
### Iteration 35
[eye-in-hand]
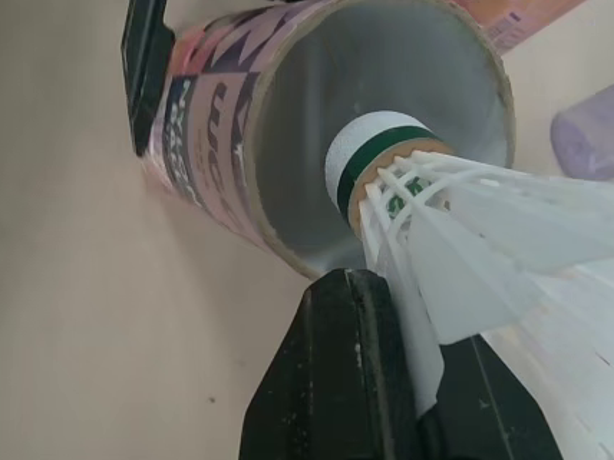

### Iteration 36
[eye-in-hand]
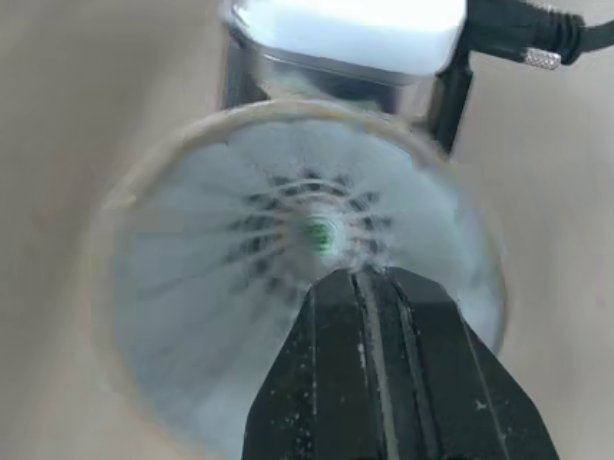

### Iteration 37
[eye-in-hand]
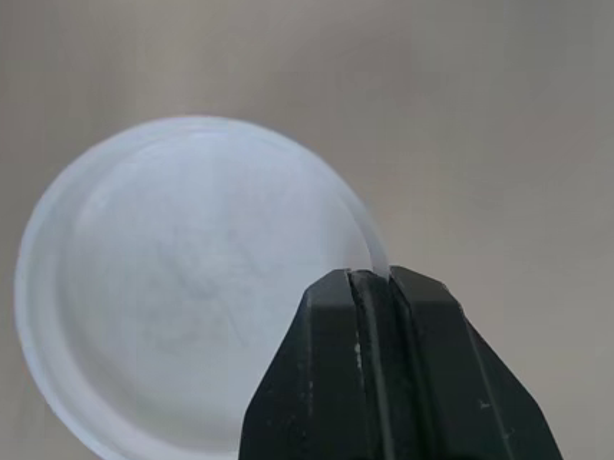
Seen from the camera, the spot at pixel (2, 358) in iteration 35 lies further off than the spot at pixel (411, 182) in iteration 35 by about 9.1cm.
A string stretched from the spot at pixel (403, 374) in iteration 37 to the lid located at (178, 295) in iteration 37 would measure 5.7cm.
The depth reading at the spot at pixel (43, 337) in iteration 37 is 10.3cm.
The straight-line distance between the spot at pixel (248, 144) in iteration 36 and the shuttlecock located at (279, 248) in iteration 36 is 3.6cm.
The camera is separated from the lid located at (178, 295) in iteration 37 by 10.9cm.
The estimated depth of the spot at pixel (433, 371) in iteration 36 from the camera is 6.4cm.
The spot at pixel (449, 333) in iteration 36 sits 7.0cm from the camera.
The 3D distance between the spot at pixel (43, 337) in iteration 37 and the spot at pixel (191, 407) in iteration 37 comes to 3.0cm.
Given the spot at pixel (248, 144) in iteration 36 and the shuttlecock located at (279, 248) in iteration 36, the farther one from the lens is the shuttlecock located at (279, 248) in iteration 36.
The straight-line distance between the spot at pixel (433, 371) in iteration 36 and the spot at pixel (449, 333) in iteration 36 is 0.7cm.
